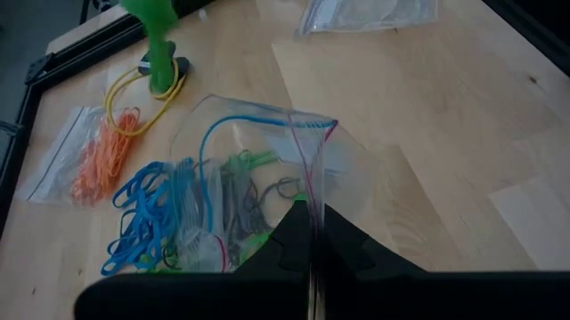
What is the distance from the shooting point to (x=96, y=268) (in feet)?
1.113

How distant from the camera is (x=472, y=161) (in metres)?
0.257

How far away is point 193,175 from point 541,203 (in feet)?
1.089

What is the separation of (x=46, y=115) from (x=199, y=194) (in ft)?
1.416

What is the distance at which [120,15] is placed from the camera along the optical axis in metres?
0.596

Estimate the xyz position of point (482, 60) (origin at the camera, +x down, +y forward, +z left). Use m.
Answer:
(-0.107, 0.298, -0.204)

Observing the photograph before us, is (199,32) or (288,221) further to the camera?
(199,32)

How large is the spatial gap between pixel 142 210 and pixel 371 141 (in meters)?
0.263

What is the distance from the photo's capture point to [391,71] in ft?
1.073

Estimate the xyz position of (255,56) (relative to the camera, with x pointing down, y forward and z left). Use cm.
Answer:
(-15.3, 41.4, 4.6)

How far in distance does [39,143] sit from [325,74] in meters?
0.508

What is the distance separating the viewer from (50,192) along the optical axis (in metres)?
0.410

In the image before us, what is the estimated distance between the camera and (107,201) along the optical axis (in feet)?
1.259

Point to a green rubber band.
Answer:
[259,161]

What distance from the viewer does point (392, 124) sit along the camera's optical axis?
29.8 centimetres

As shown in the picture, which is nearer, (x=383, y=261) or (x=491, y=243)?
(x=383, y=261)

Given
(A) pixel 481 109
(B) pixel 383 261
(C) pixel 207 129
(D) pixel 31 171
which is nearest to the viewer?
(B) pixel 383 261

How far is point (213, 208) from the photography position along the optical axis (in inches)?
12.15
